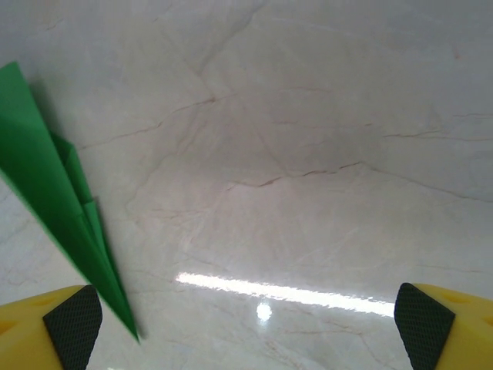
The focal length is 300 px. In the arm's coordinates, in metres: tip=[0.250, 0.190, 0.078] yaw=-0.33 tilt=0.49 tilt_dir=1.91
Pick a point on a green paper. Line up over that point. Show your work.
Green paper: pixel (40, 165)
Where the gripper would land: (289, 242)
Gap right in the image ≈ -0.161 m
Gap up in the image ≈ 0.042 m
Image right, in the arm's axes = (cos(yaw), sin(yaw)) = (cos(-0.33), sin(-0.33)) = (0.946, -0.324)
Image up, in the arm's axes = (-sin(yaw), cos(yaw)) = (0.324, 0.946)
Move = gap right × image right + gap up × image up = -0.161 × (0.946, -0.324) + 0.042 × (0.324, 0.946) = (-0.139, 0.092) m
Target = tip + move = (0.250, 0.190) + (-0.139, 0.092) = (0.111, 0.282) m
Distance to move = √((-0.139)² + 0.092²) = 0.167 m
Lined up before moving (within 0.02 m)? 0.167 ≥ 0.02, so no
